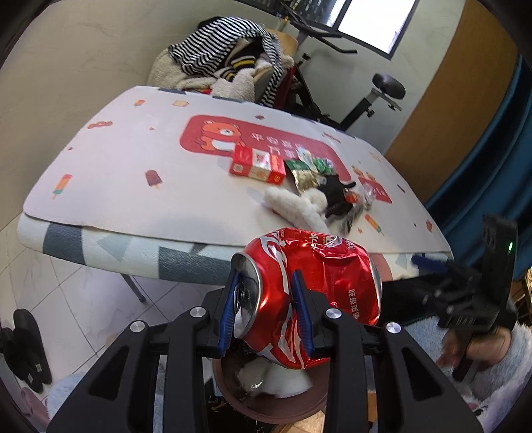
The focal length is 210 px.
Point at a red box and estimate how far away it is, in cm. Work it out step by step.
Location: (252, 163)
Edge pixels: (232, 158), (285, 171)
Span in pixels = sqrt((285 - 232)^2 + (171 - 158)^2) = 55 px
True span: about 8.7 cm
Distance from the camera = focal length * true span / span in pixels = 210 * 8.7 / 55 = 33.2 cm
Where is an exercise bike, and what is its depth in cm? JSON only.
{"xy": [388, 89], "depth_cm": 75.2}
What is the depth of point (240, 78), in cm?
64.2
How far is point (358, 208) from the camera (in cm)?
34.4
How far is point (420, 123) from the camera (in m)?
0.57
